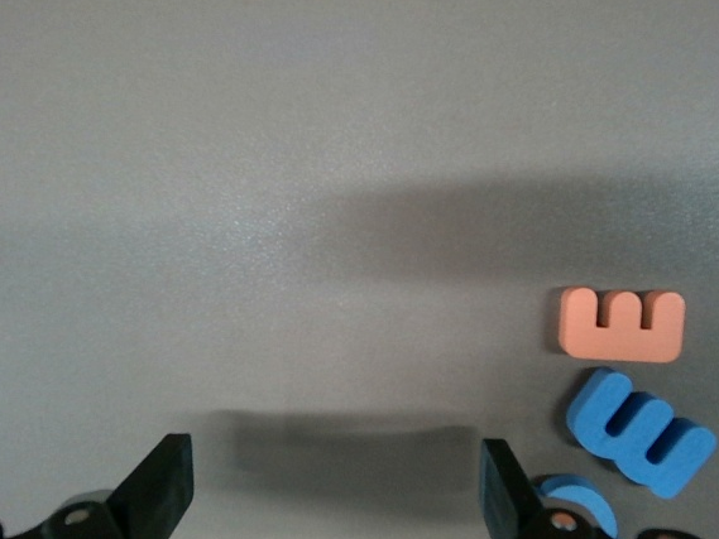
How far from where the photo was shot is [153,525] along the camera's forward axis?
12.4 cm

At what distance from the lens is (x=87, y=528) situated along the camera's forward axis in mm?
105

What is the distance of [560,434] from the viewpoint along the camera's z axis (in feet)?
0.491

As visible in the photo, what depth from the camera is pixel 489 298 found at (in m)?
0.149

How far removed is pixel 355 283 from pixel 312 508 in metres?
0.078

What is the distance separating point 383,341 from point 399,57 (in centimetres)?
8.7

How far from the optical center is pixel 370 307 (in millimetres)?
155

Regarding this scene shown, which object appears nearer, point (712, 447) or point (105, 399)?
point (712, 447)

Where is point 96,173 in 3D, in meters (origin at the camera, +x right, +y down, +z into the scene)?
(-0.087, -0.032, 0.164)

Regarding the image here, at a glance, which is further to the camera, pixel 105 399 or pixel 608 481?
pixel 105 399

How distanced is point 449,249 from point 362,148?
1.61 inches

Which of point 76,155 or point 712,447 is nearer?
point 712,447

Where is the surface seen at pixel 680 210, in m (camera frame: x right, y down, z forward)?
(0.093, -0.017, 0.139)

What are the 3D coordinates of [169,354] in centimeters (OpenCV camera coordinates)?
(-6.4, 2.9, 16.6)

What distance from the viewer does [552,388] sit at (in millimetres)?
149

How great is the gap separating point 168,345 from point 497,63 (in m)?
0.137

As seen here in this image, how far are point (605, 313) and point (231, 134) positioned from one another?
0.126m

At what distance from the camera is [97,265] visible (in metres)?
0.167

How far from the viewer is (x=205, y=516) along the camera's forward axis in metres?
0.169

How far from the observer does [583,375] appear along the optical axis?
147 millimetres
